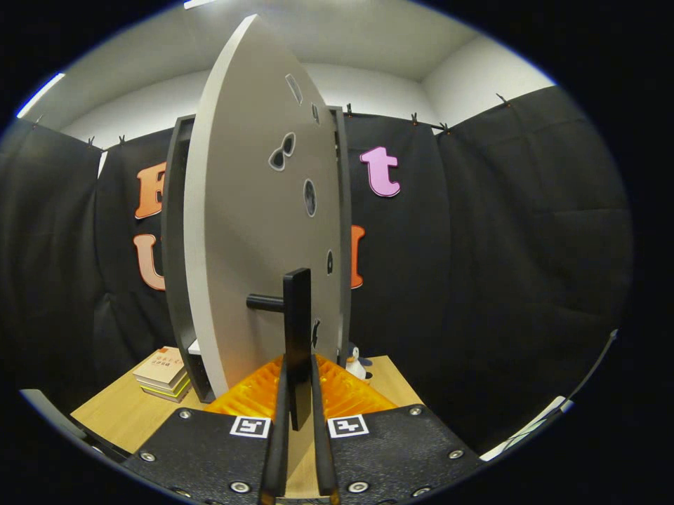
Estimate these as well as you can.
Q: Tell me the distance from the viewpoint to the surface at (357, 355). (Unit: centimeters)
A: Approx. 73 cm
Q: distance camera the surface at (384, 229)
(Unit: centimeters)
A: Approx. 100 cm
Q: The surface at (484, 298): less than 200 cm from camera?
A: Yes
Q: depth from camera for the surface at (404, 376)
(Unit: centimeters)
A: Approx. 104 cm
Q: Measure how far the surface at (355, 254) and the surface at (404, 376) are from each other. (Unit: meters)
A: Approx. 0.81 m
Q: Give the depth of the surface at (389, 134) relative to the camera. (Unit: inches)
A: Approx. 40 in
